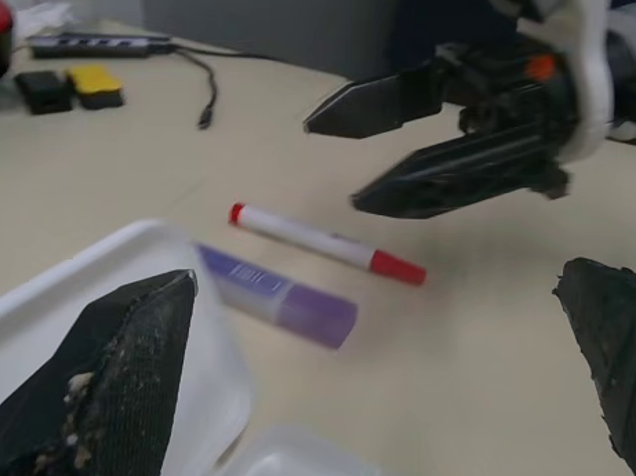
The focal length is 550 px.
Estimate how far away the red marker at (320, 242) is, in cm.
34.1
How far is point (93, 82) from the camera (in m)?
0.47
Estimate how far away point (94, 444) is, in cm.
6.2
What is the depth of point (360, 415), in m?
0.23
